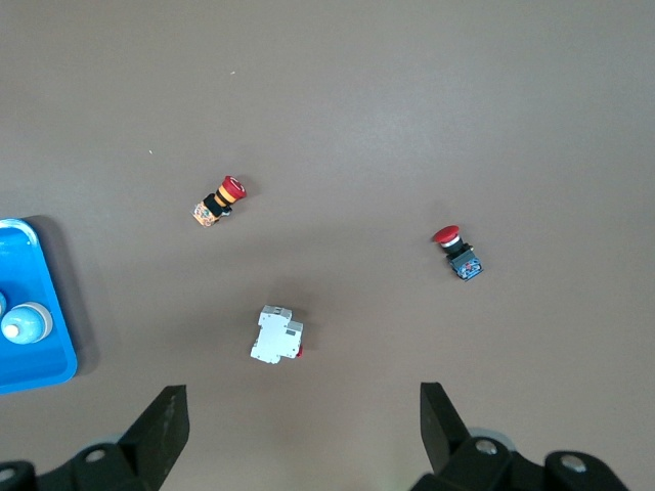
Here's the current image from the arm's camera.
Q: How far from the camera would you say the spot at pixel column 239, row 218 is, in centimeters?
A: 59.5 cm
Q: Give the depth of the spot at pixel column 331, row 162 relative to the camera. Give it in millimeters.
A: 577 mm
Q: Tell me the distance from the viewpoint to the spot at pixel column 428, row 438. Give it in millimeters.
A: 137 mm
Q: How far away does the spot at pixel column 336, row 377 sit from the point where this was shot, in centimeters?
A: 63.6 cm
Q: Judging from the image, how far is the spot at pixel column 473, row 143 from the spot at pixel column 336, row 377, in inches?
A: 16.3 in
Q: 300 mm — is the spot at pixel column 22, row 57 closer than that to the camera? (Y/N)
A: N
